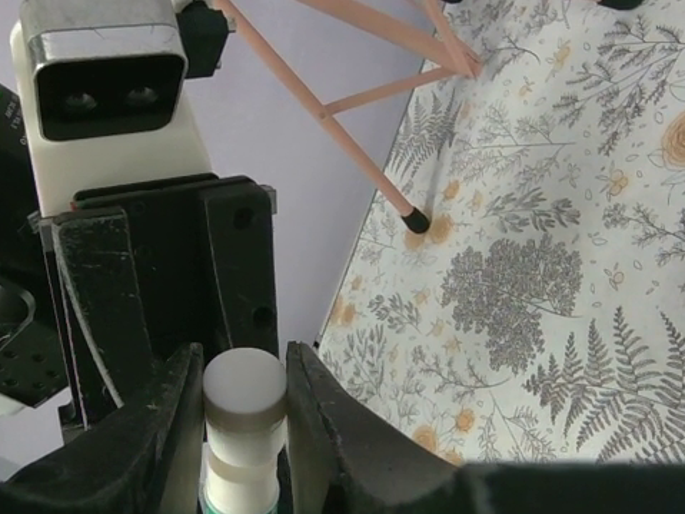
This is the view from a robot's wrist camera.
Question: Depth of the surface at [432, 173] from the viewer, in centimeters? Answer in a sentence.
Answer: The distance from the camera to the surface at [432, 173] is 65 centimeters.

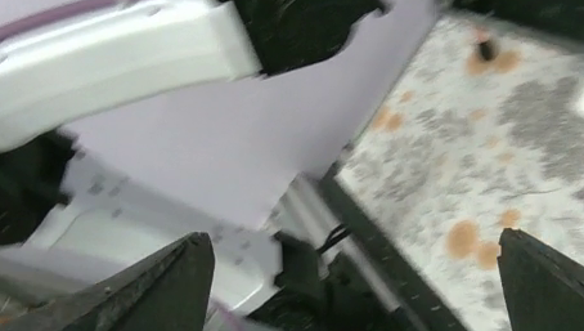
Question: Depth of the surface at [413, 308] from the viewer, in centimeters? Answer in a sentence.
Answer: The distance from the camera to the surface at [413, 308] is 55 centimeters.

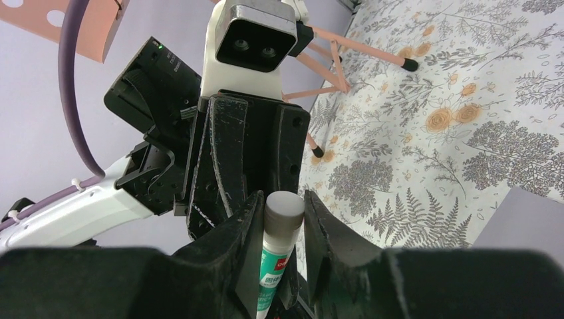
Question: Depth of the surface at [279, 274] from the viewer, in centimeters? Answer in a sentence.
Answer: The distance from the camera to the surface at [279, 274] is 15 centimeters.

